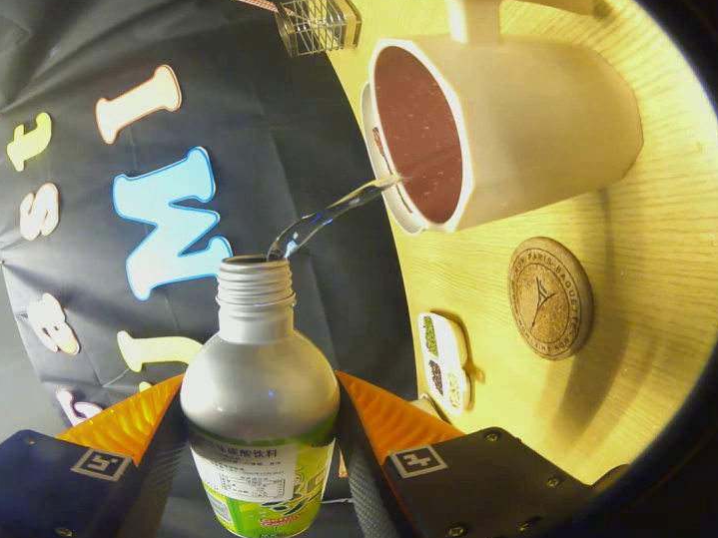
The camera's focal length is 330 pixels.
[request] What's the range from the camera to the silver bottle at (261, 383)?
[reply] That's 99mm.
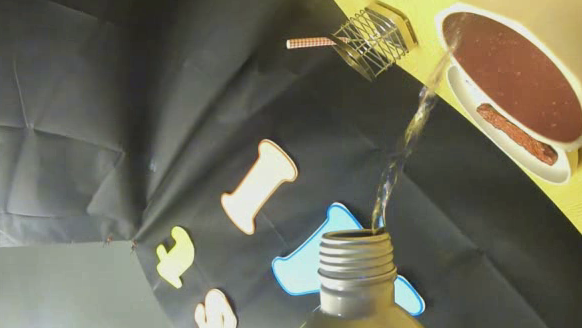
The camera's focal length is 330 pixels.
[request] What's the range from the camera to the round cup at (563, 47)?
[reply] That's 60mm.
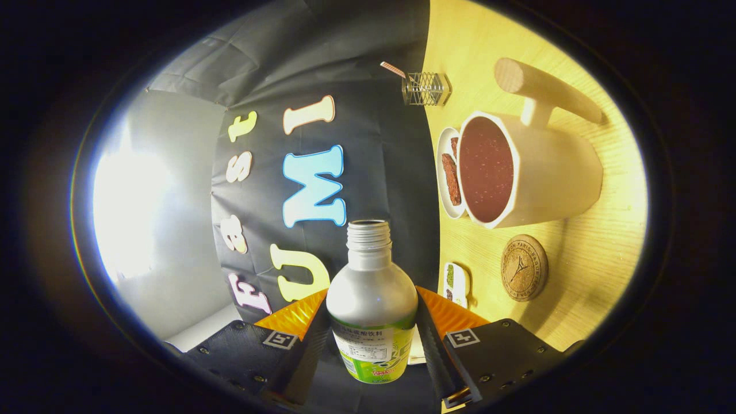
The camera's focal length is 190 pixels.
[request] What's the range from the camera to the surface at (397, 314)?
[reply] That's 97mm.
